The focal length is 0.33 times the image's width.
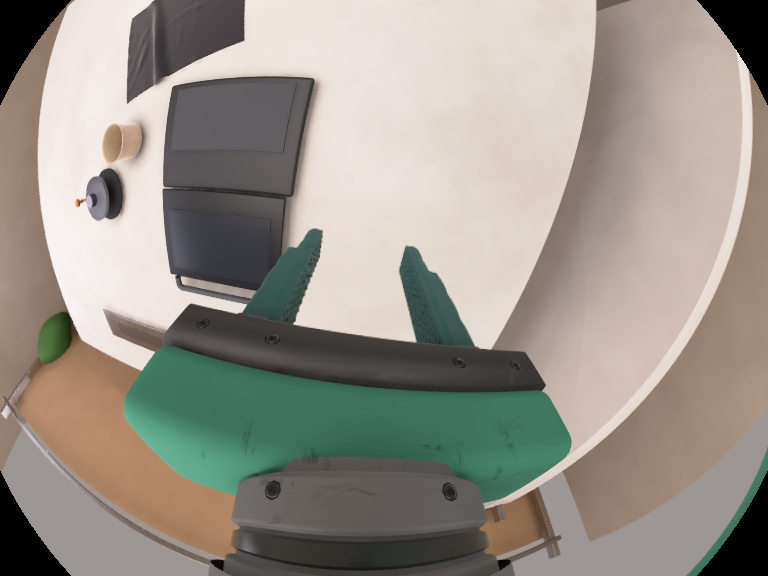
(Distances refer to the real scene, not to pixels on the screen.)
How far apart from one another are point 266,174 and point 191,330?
461 millimetres

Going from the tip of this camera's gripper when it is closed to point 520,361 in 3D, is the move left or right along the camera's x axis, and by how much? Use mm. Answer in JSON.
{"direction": "right", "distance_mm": 69}

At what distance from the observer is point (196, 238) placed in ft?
1.496

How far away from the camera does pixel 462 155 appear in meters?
0.448

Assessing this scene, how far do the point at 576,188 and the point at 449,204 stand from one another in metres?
0.561

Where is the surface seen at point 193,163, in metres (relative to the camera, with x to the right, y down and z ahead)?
(-0.398, -0.260, 0.387)

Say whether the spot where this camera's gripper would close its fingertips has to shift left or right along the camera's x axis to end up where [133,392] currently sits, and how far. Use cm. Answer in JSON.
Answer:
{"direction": "left", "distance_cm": 4.2}

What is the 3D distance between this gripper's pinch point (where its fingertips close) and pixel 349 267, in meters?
0.359

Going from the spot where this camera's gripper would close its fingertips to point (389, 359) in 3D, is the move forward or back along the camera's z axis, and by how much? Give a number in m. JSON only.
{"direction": "back", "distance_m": 0.132}

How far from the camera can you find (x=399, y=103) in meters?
0.393

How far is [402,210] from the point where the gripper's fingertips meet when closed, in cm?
32.8

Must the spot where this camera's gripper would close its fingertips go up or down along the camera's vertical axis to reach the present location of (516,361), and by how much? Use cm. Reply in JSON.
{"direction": "down", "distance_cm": 5.8}

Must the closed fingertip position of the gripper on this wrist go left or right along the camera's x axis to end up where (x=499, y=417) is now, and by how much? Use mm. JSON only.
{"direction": "right", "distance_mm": 50}

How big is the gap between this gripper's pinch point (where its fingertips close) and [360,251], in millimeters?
342

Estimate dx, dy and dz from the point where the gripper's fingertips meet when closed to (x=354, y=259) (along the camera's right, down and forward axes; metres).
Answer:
(-0.046, -0.032, 0.345)

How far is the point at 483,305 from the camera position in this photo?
0.634 m

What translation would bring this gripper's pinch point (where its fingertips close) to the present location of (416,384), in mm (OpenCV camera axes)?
(27, 57, -138)

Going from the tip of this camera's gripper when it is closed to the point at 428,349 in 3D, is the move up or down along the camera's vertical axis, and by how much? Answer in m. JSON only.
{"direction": "down", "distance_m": 0.050}

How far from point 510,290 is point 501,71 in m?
0.529

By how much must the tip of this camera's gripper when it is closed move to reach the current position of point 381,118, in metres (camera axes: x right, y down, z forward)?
(0.013, -0.287, 0.202)
